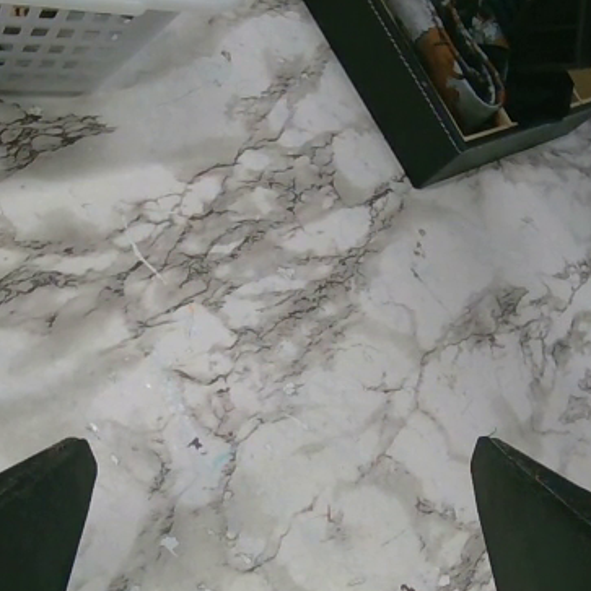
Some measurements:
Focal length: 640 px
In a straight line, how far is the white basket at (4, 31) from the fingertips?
0.209 meters

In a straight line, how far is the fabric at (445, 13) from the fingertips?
0.377 meters

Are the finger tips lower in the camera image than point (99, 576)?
no

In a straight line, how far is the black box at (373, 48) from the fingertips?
0.361 meters

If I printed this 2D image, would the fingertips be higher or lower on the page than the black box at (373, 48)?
lower

